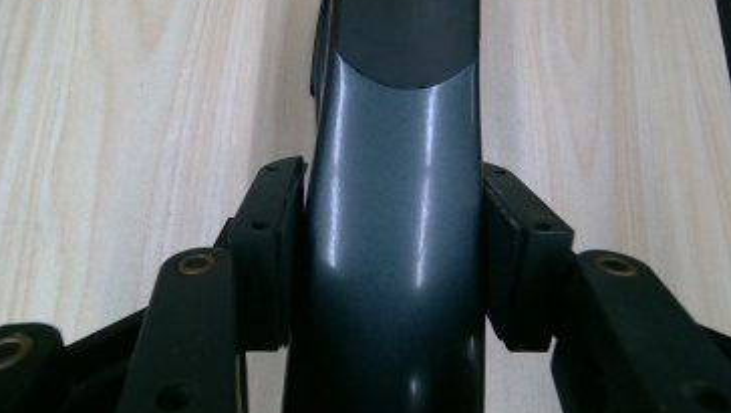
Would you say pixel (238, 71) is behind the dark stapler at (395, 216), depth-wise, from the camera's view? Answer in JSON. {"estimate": true}
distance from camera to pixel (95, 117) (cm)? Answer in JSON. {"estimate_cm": 16.7}
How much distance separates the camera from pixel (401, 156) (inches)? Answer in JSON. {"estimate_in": 3.5}
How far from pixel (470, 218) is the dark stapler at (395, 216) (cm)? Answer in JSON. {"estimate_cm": 1.6}
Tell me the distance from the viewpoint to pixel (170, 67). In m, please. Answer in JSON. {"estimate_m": 0.173}
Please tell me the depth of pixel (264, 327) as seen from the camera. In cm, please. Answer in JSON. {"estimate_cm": 8.1}
